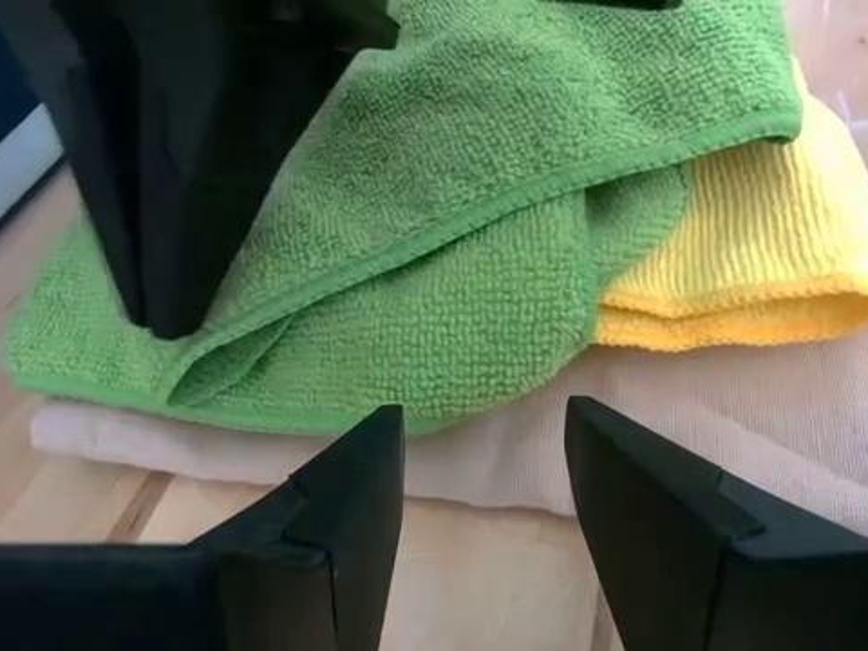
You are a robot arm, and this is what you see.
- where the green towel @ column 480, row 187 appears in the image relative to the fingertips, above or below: Above.
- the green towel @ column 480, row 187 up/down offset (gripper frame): Up: 4 cm.
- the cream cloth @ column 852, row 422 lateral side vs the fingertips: Right.
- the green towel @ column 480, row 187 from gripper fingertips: 5 cm.
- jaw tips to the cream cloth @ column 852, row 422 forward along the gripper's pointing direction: 3 cm.
